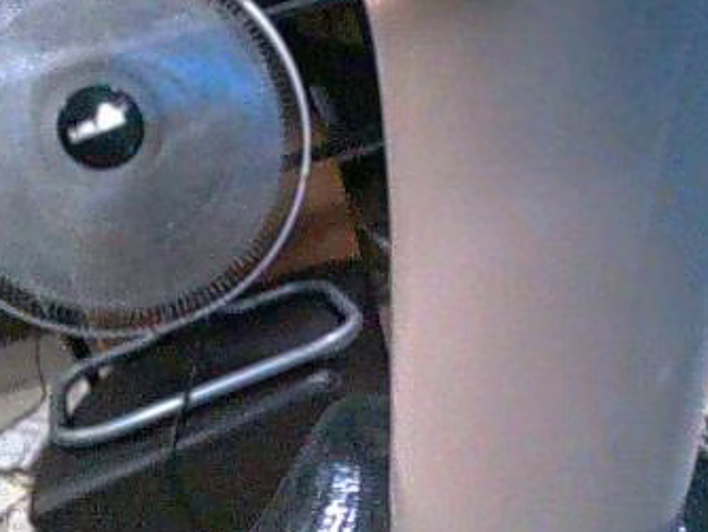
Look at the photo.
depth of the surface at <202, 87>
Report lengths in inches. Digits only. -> 38.5
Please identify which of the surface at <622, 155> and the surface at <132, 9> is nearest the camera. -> surface at <622, 155>
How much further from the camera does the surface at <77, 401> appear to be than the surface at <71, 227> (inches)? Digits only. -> 5.6
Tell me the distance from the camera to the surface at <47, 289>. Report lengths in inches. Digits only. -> 37.1
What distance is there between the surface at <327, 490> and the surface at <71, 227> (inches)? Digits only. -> 36.4
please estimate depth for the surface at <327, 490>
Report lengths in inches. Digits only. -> 2.6
